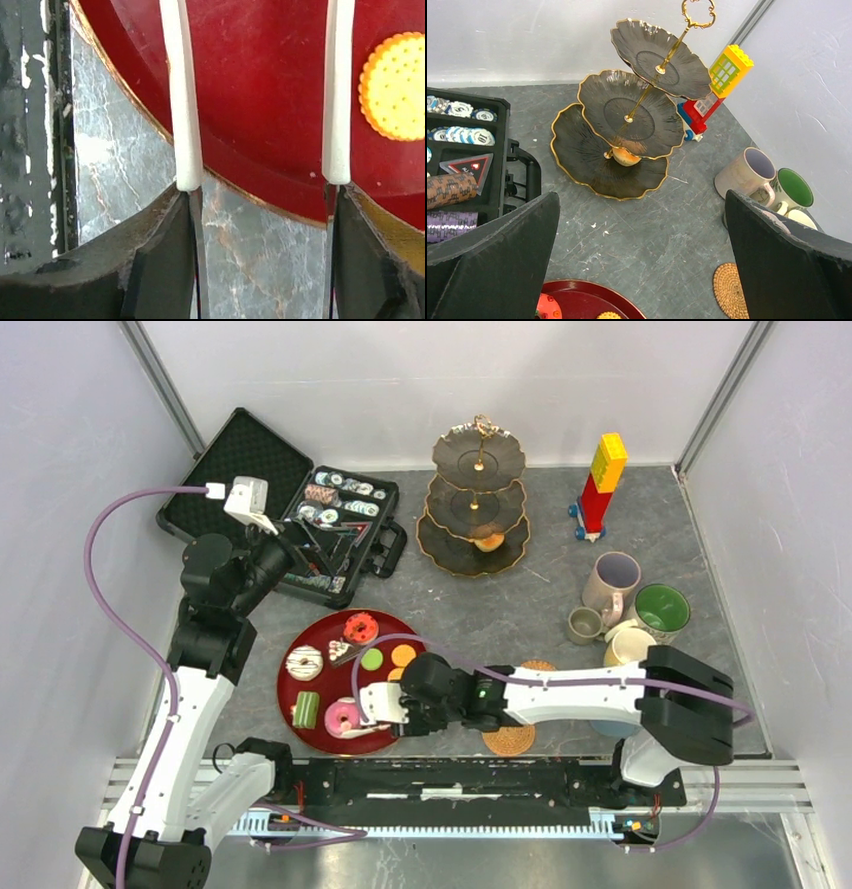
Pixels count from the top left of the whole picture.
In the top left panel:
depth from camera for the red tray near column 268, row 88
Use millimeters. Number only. 189
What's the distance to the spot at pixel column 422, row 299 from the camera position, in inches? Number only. 2.2
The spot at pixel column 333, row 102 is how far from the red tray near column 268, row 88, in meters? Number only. 0.071
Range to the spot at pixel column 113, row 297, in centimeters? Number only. 6.8
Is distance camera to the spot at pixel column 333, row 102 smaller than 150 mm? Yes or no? yes
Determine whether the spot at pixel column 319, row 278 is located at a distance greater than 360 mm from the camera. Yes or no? no
